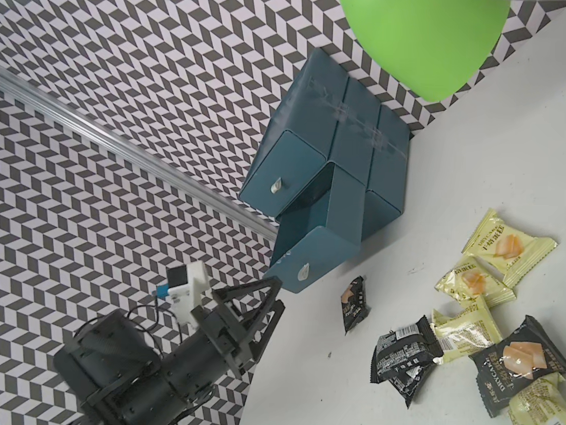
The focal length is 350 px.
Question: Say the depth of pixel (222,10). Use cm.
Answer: 60.4 cm.

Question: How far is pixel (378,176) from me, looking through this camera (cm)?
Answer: 53.7 cm.

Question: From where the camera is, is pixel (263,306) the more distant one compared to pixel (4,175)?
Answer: No.

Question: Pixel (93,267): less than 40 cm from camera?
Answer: No.

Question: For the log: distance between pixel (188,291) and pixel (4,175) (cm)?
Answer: 66.2 cm.

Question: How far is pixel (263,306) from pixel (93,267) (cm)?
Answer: 58.0 cm.

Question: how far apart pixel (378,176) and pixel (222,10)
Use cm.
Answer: 36.1 cm.

